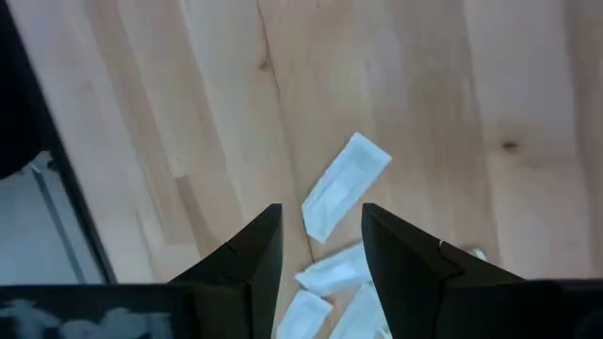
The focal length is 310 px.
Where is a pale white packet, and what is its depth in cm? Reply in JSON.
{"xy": [308, 310], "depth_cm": 18.7}
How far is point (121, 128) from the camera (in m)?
0.205
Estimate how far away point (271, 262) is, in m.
0.080
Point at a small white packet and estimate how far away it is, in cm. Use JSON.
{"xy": [354, 169], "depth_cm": 15.4}
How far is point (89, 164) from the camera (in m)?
0.226
